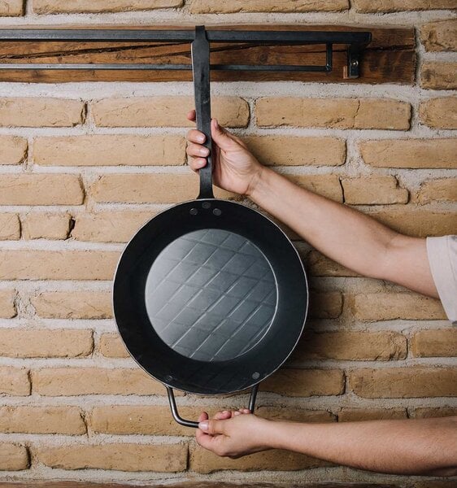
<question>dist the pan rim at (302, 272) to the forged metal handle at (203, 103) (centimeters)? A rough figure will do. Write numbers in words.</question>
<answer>Twenty-nine centimetres.</answer>
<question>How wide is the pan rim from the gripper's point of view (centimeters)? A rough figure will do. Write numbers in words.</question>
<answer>Twenty-nine centimetres.</answer>
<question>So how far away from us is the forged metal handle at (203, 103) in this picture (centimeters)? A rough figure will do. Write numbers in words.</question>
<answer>One hundred sixteen centimetres.</answer>
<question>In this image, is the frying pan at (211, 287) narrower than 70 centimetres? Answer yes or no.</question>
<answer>Yes.</answer>
